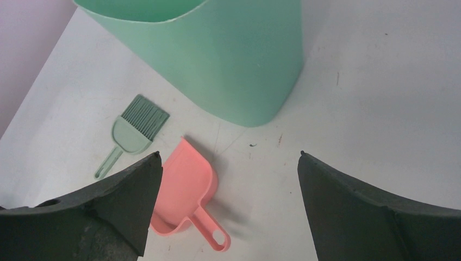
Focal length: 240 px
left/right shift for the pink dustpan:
left by 0.074 metres
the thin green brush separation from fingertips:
0.407 metres
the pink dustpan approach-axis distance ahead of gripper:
0.113 metres
